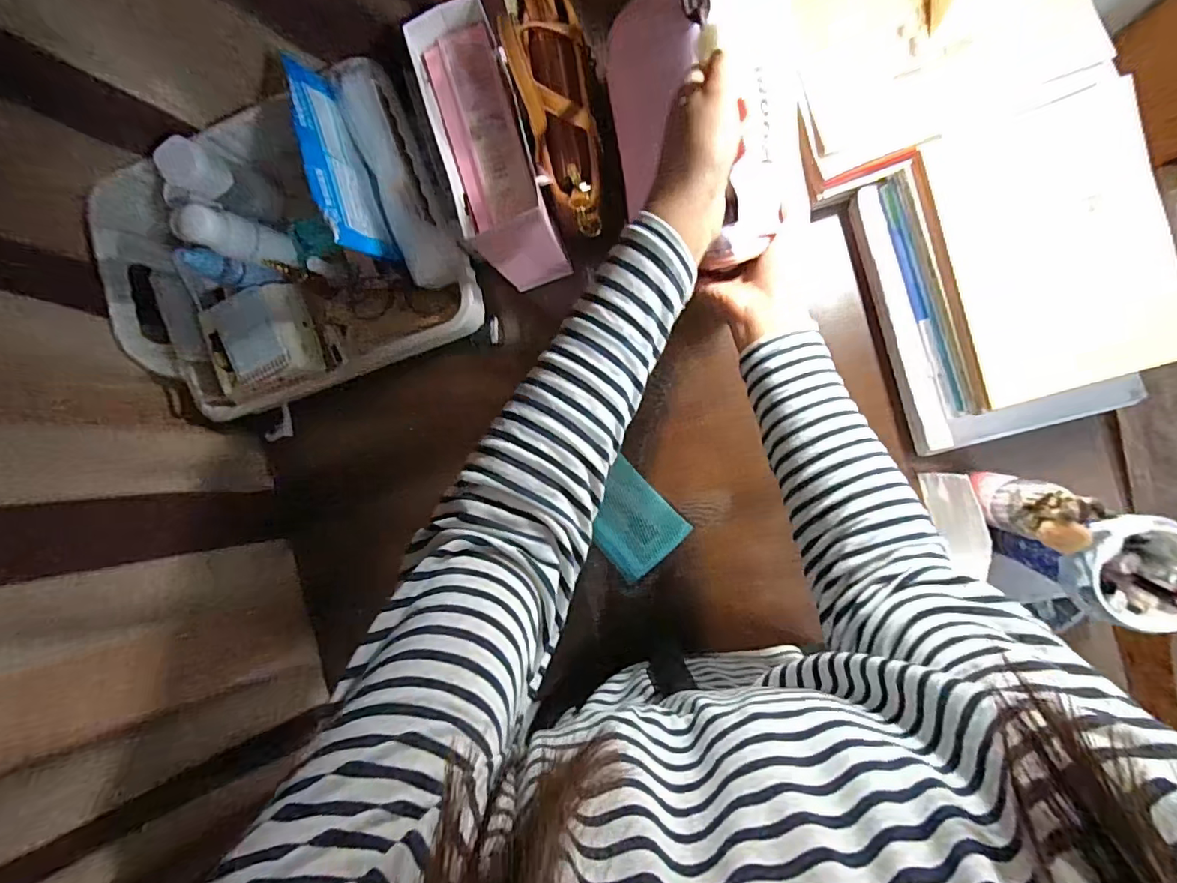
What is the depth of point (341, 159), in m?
0.483
